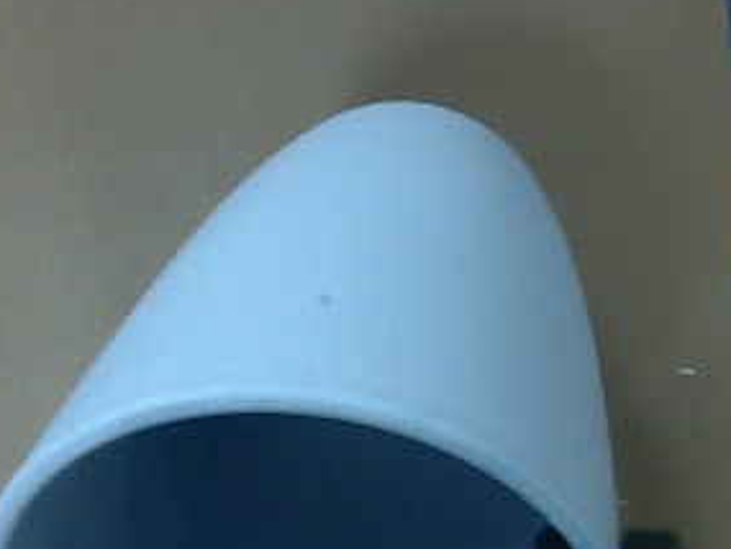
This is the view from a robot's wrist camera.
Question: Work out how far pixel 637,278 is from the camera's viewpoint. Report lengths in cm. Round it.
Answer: 28 centimeters

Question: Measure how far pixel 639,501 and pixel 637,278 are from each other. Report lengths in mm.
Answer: 56 millimeters

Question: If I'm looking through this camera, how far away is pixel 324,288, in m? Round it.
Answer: 0.16 meters

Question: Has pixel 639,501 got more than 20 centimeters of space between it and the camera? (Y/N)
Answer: Y

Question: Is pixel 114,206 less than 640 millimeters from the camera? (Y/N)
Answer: Y

